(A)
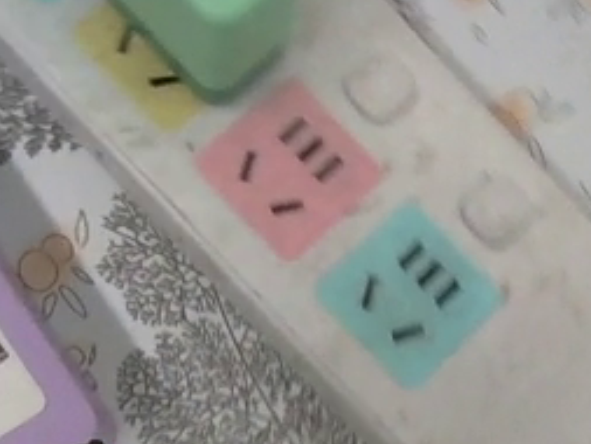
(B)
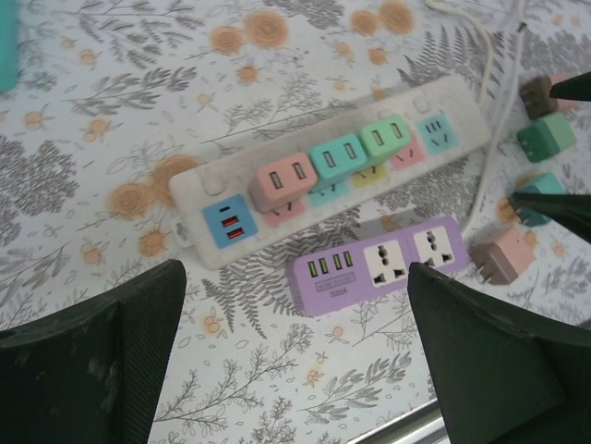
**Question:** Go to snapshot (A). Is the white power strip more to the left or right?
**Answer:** right

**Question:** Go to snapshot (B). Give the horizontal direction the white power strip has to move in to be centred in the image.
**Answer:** left

